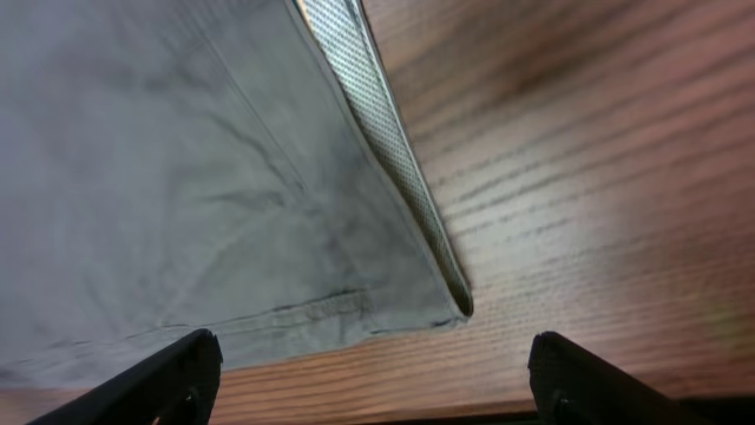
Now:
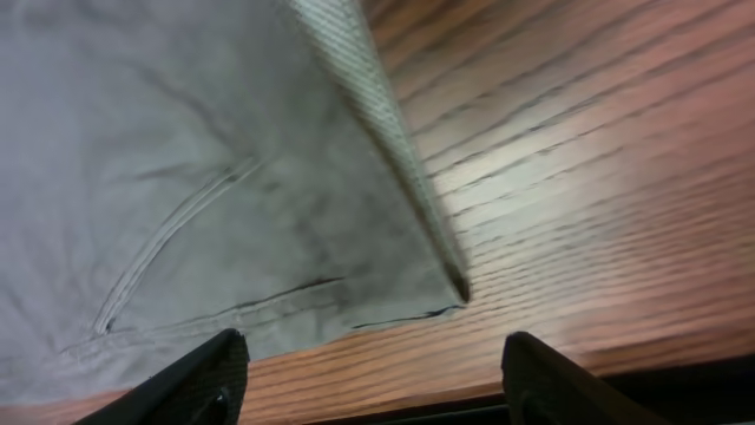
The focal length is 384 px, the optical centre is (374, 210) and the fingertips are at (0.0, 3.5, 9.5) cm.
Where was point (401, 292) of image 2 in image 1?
[411, 303]
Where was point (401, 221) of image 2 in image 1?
[414, 243]
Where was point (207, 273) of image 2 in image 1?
[251, 280]
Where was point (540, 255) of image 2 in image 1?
[535, 288]
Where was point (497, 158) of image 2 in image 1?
[499, 209]
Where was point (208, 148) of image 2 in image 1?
[264, 179]
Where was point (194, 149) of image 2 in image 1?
[252, 179]
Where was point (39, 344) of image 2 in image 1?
[107, 332]
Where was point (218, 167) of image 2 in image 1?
[271, 194]
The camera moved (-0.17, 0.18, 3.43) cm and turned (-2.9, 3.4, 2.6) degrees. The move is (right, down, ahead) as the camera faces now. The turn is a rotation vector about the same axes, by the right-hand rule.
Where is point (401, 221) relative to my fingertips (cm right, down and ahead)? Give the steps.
Same point in image 1: (414, 243)
Lens distortion: small
Without the rotation = (414, 243) rotated by (2.9, -3.4, -2.6) degrees = (392, 222)
Disparity in x = 392 − 401 = -9 px, too small to triangulate
Depth ≈ 14.9 cm
Right of the camera = (x − centre x) × depth / focal length = (401 − 374) × 14.9 / 384 = 1.0 cm
Down from the camera = (y − centre y) × depth / focal length = (221 − 210) × 14.9 / 384 = 0.4 cm
Offset = (right, down, depth) − fingertips = (1.0, 0.4, 14.9) − (0.0, 3.5, 9.5) = (1.0, -3.1, 5.4) cm
Between the fingers? no
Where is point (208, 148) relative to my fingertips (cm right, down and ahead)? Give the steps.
Same point in image 1: (264, 179)
Lens distortion: small
Without the rotation = (264, 179) rotated by (2.9, -3.4, -2.6) degrees = (236, 164)
Disparity in x = 236 − 208 = 28 px
Pixels from centre = 236 − 374 = -138 px
Depth = (focal length × move right − pixels from centre × move ahead) / disparity = (384 × (-0.17) − (-138) × 3.43) / 28 = (-65.28 − (-473.34)) / 28 = 408.06 / 28 = 14.6 cm
Right of the camera = (x − centre x) × depth / focal length = (208 − 374) × 14.6 / 384 = -6.3 cm
Down from the camera = (y − centre y) × depth / focal length = (148 − 210) × 14.6 / 384 = -2.4 cm
Offset = (right, down, depth) − fingertips = (-6.3, -2.4, 14.6) − (0.0, 3.5, 9.5) = (-6.3, -5.9, 5.1) cm
Between the fingers? no
